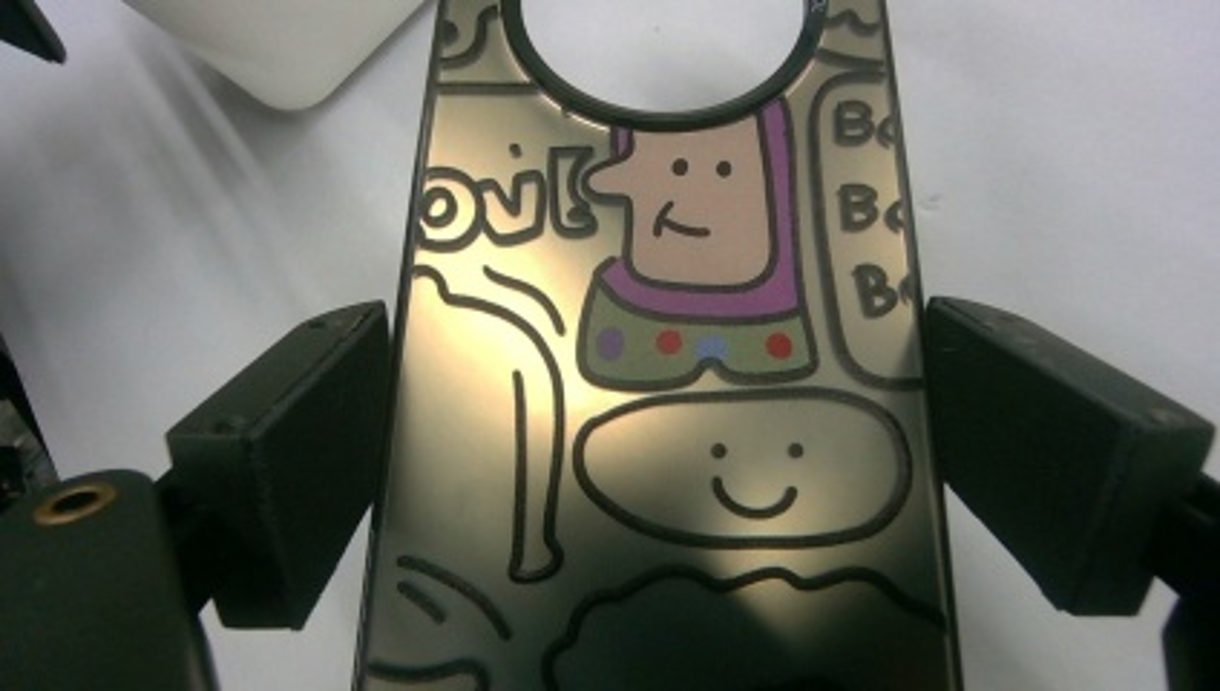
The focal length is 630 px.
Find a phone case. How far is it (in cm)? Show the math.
Position in the image: (657, 519)
Endpoints: (398, 345), (919, 345)
Span in pixels = 919 − 398 = 521 px
True span ≈ 6.8 cm
Distance from the camera = focal length × true span / span in pixels = 630 × 6.8 / 521 = 8.2 cm
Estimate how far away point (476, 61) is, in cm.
9.4
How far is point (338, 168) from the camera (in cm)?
21.3
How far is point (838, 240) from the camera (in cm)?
8.4
